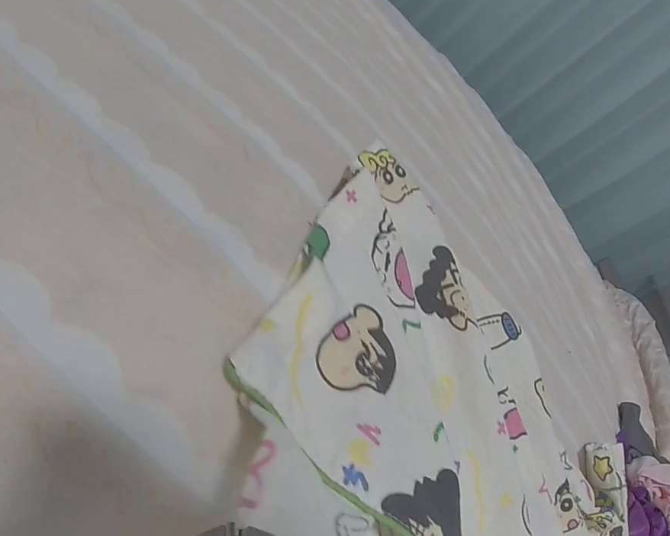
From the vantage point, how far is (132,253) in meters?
0.121

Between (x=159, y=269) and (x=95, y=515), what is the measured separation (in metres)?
0.081

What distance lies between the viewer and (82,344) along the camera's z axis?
95mm

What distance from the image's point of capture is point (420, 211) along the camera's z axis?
0.273 metres

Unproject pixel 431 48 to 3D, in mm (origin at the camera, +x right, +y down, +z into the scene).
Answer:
(253, -536, 944)

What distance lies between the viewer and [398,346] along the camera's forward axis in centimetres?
19.1

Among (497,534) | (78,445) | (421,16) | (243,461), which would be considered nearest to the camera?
(78,445)

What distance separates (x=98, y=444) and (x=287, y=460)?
0.059 meters

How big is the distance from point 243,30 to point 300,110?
8.7 centimetres

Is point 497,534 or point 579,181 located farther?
point 579,181

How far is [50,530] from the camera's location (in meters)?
0.065

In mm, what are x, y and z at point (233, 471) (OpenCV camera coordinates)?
(-29, 61, 106)

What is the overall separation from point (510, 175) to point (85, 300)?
0.740m

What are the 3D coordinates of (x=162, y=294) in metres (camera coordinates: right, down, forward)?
(-0.056, 0.008, 0.122)

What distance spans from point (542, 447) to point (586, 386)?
0.279 meters

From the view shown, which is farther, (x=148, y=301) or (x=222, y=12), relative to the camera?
(x=222, y=12)

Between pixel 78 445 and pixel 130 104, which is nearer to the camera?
pixel 78 445

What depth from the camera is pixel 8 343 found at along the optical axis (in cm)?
8.0

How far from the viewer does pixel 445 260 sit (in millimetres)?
255

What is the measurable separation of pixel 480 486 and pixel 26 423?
207 mm

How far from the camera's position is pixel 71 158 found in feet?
0.400

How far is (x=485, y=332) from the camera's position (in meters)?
0.278

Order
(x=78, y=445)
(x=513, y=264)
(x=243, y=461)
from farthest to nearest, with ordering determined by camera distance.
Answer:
(x=513, y=264) > (x=243, y=461) > (x=78, y=445)
